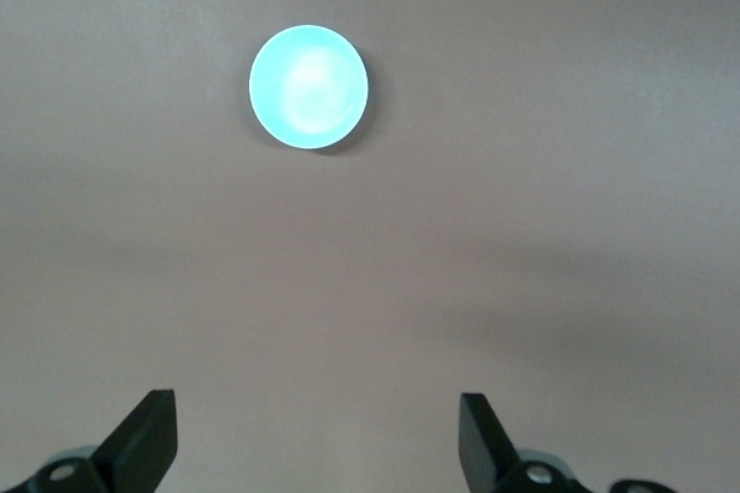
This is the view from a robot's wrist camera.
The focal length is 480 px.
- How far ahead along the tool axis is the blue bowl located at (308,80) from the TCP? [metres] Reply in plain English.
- The gripper's remaining advance to be level with the blue bowl located at (308,80) is 0.374 metres.
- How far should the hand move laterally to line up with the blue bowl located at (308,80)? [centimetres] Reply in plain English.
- Lining my fingers up with the blue bowl located at (308,80) takes a sideways move of 3.5 centimetres left.
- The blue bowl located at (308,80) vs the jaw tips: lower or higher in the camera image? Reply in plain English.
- The blue bowl located at (308,80) is higher in the camera image.
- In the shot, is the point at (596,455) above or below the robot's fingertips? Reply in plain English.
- In the shot, the point at (596,455) is below the robot's fingertips.
